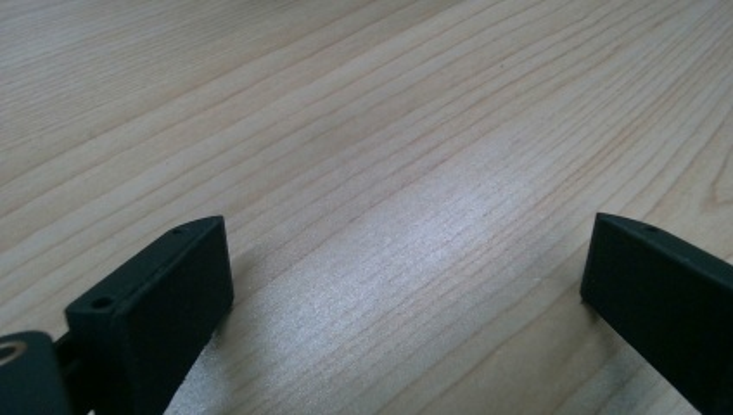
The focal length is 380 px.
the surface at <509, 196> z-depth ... 0.15 m
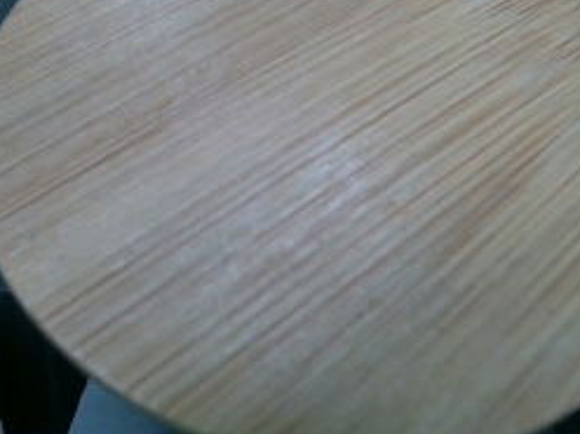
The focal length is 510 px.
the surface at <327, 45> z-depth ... 0.07 m
